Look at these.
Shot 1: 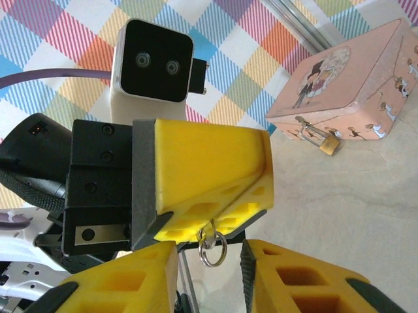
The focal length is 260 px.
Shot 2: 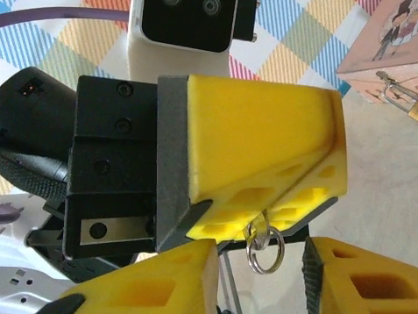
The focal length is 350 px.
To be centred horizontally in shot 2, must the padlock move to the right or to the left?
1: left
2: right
1
